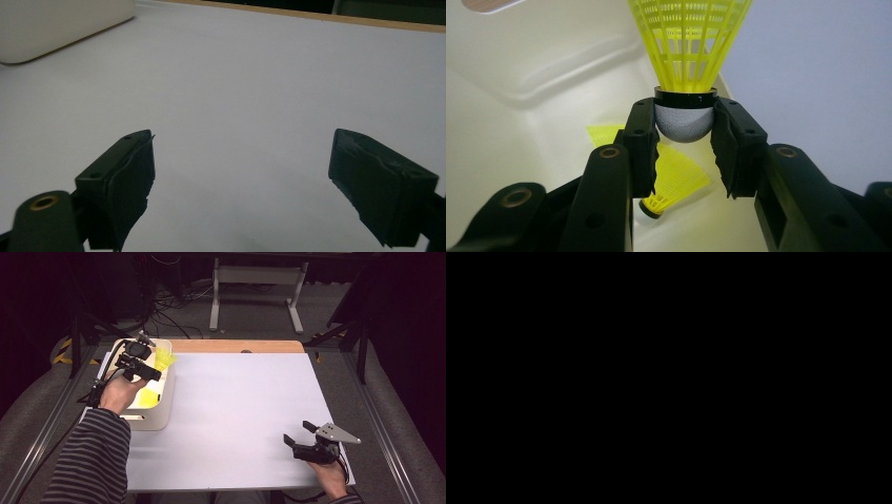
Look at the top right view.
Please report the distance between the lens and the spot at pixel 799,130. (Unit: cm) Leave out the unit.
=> 26.7
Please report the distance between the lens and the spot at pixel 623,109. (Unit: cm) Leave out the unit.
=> 26.2
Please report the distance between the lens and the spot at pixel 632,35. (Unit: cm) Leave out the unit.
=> 26.8
